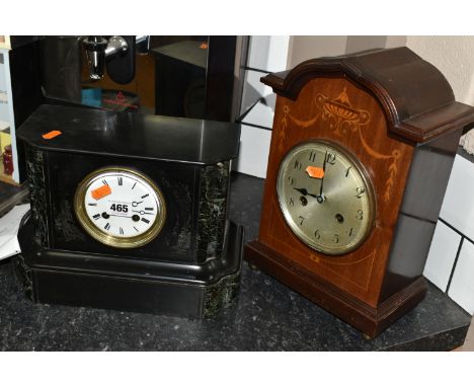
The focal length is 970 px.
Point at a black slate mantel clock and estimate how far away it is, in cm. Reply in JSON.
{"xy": [130, 211], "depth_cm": 121.8}
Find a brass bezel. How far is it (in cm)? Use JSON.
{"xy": [364, 178], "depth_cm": 118.3}
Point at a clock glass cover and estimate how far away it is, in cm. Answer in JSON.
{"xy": [326, 197], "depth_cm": 123.3}
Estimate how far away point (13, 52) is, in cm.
138.4
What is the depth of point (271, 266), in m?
1.34
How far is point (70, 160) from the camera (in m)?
1.19
